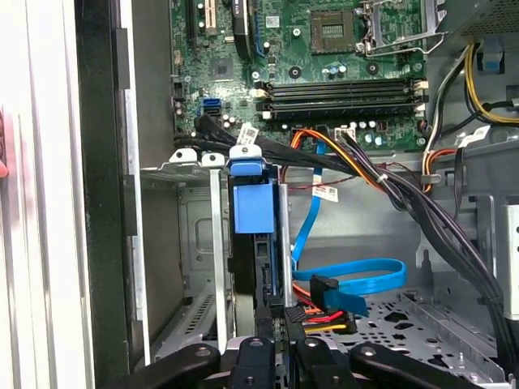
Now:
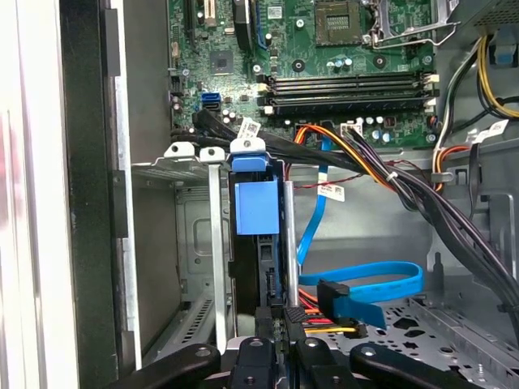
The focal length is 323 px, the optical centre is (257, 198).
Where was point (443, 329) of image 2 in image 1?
[430, 322]
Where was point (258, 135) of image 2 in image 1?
[256, 141]
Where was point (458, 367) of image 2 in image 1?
[441, 356]
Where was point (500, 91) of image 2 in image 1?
[488, 97]
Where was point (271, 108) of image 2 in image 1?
[269, 113]
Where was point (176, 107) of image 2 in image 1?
[178, 112]
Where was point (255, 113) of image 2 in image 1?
[254, 118]
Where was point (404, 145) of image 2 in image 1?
[396, 148]
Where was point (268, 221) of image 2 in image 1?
[264, 221]
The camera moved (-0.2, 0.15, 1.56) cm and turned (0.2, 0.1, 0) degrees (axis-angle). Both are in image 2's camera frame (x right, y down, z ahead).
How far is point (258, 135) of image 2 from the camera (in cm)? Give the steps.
In image 1: (256, 141)
Lens distortion: small
Without the rotation = (256, 141) rotated by (-0.2, -0.1, 0) degrees = (255, 142)
Parallax in y = 142 - 135 = 7 px, too small to triangulate
Depth by eye: about 23.3 cm
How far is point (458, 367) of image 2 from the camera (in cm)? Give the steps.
In image 1: (441, 356)
Lens distortion: small
Without the rotation = (441, 356) rotated by (-0.2, -0.1, 0) degrees = (441, 357)
Parallax in x = 441 - 458 = -17 px
Pixels from centre = 441 - 257 = 184 px
Depth = (focal length * move right - pixels from centre * move ahead) / parallax = (323 * (-0.2) - 184 * 1.56) / (-17) = (-64.6 - 287.04) / (-17) = -351.64 / (-17) = 20.7 cm
